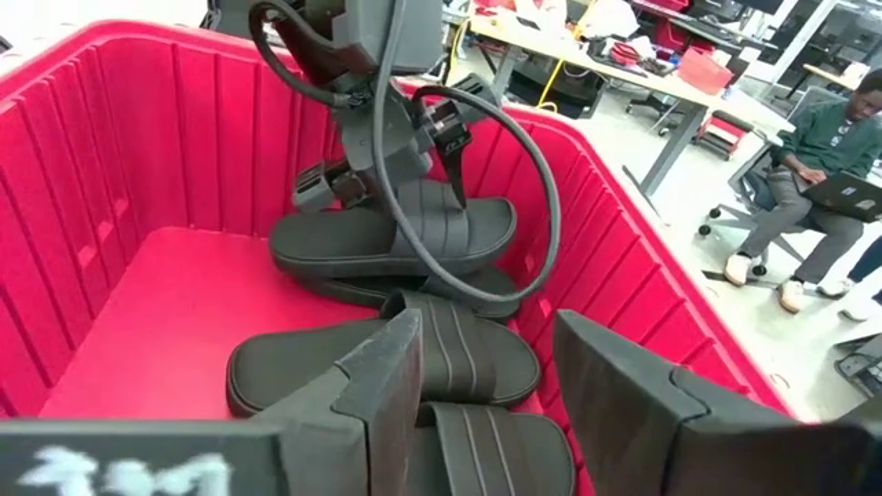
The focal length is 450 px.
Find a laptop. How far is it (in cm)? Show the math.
Position in the image: (849, 194)
Edge pixels: (839, 213), (854, 176)
Apparent size = sqrt((854 - 839)^2 + (213 - 176)^2) = 40 px
Actual size: about 18.1 cm
Distance from the camera = focal length * actual size / apparent size = 450 * 18.1 / 40 = 203.6 cm
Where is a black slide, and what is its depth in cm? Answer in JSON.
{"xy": [363, 291], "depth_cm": 43.5}
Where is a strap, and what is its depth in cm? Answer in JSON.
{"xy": [485, 459], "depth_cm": 30.4}
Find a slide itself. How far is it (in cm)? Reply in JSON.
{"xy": [483, 371], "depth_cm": 37.1}
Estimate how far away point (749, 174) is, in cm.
255.2
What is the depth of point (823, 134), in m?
2.38
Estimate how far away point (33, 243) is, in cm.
27.3
